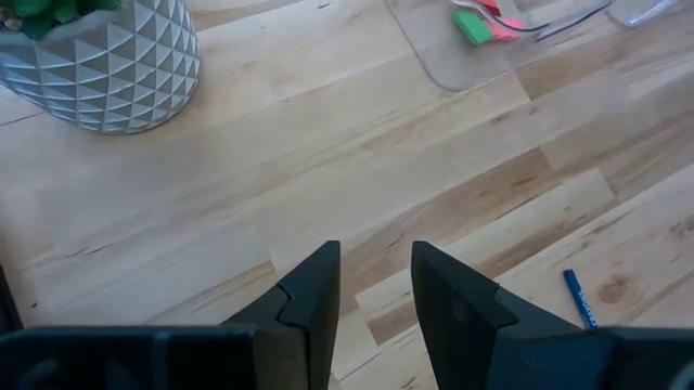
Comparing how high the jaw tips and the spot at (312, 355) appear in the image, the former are higher.
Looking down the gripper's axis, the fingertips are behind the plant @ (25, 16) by 3.3in.
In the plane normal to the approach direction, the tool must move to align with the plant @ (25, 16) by 6.3in to the left and 3.1in up.
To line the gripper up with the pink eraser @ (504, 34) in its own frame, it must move 3.6in up.
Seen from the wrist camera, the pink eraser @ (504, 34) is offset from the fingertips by 5.8in to the right.
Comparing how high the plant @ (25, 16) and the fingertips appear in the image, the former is higher.
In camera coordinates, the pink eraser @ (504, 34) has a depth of 14.0in.
